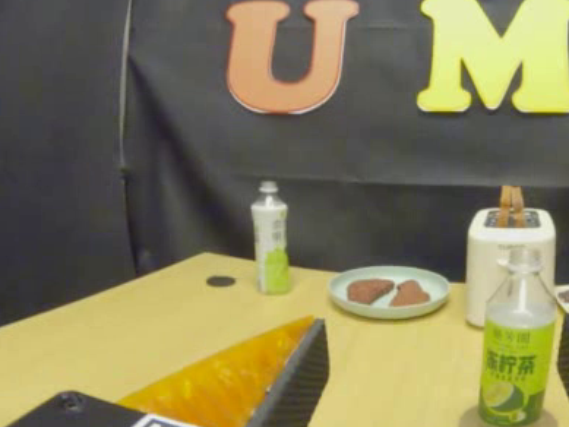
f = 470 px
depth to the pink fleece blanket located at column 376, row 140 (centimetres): No pink fleece blanket visible
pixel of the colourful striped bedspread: Colourful striped bedspread not visible
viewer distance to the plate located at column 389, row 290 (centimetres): 79.0
